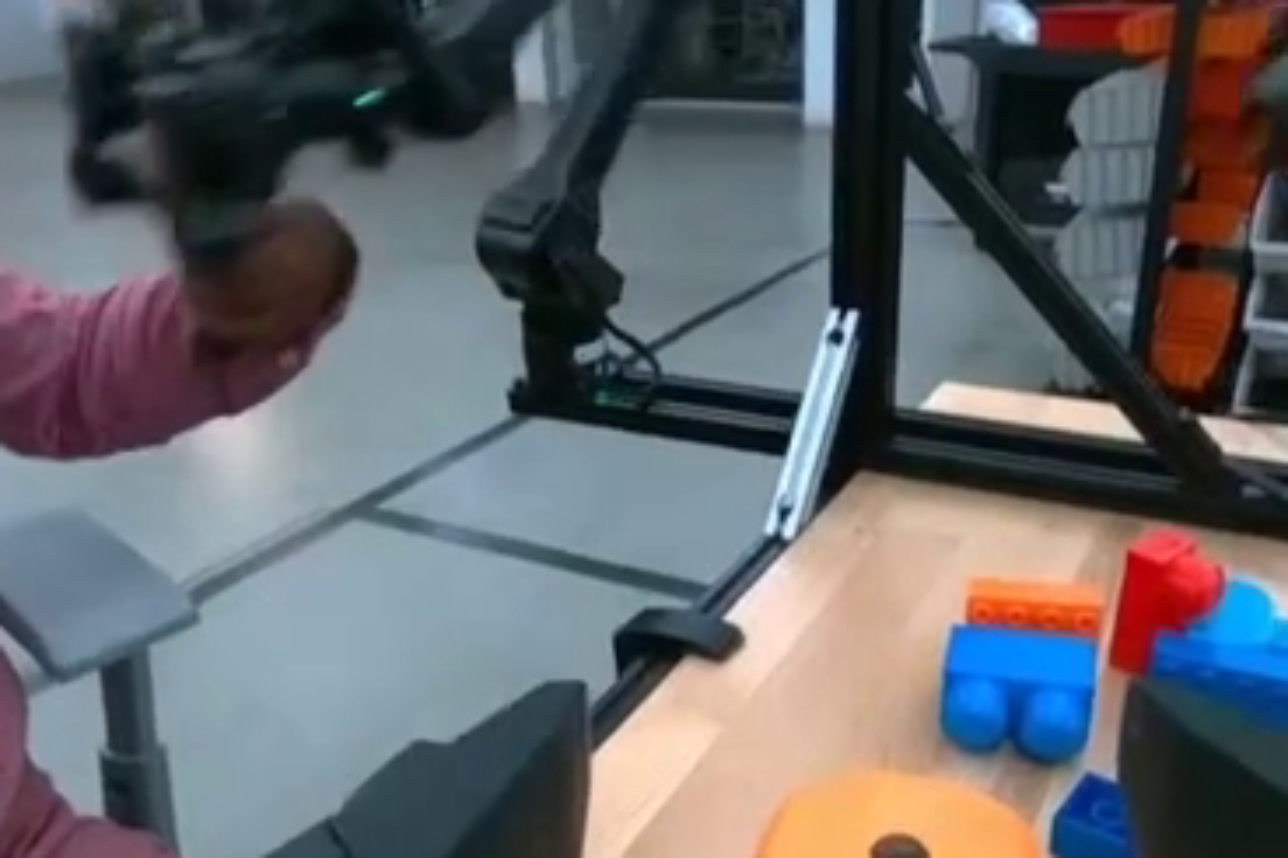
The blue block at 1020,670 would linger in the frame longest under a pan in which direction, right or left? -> right
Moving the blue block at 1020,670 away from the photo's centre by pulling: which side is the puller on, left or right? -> right
